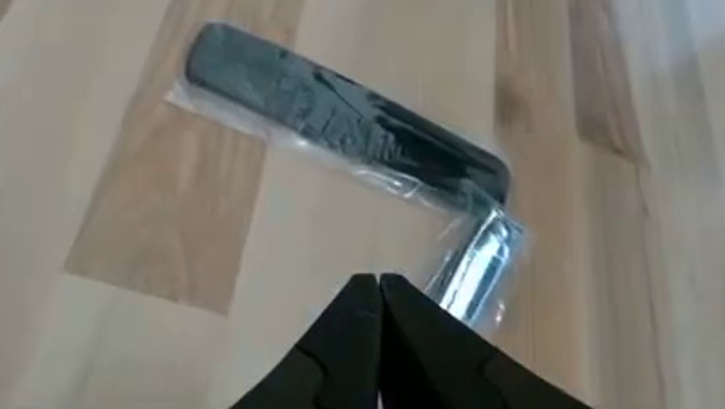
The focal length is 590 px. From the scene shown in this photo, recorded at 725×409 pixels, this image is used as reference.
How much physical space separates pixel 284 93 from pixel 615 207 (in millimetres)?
148

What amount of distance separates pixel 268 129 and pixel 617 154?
0.16 m

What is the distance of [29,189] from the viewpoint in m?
0.15

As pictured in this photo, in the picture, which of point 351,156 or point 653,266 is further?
point 653,266

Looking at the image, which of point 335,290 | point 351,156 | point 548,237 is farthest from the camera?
point 548,237

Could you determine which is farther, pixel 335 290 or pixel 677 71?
pixel 677 71

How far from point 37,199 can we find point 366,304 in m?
0.11

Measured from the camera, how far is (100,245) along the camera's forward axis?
157 millimetres

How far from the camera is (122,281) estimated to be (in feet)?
0.51

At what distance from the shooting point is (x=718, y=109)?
1.049 ft

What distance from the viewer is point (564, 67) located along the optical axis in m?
0.28

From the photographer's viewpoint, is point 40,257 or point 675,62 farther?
point 675,62

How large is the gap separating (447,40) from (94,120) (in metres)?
0.15

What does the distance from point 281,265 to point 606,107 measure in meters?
0.18

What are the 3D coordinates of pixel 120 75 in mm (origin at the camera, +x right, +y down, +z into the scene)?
(-77, -41, 180)

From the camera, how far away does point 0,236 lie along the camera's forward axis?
0.15 meters

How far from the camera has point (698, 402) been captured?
22.9 cm

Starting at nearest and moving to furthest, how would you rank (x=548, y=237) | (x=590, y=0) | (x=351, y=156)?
(x=351, y=156) → (x=548, y=237) → (x=590, y=0)

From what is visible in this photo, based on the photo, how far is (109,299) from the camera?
15.3cm

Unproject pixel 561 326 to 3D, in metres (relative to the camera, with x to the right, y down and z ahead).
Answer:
(0.071, 0.044, 0.216)

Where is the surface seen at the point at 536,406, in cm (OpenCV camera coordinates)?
(1.8, 2.1, 6.2)

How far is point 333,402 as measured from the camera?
0.06 metres

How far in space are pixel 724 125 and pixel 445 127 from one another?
0.578 feet
